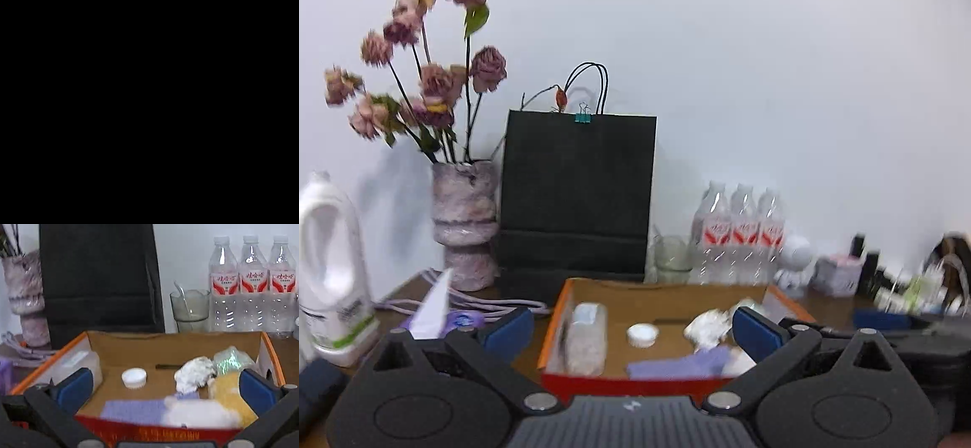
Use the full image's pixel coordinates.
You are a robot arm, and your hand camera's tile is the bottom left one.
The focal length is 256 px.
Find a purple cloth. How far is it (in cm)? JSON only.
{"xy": [132, 409], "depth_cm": 34.4}
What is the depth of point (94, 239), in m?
0.490
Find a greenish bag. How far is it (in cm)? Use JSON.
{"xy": [230, 359], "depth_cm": 37.4}
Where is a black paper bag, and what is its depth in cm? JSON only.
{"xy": [97, 270], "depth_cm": 50.3}
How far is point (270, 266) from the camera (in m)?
0.507
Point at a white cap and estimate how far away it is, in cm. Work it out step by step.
Pixel: (134, 378)
Edge pixels: (121, 378), (146, 378)
Size in the image = 146 − 121 = 25 px
Physical size ≈ 4.1 cm
Distance = focal length × physical size ÷ size in the image = 256 × 4.1 ÷ 25 = 42.0 cm
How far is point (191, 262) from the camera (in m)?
0.576
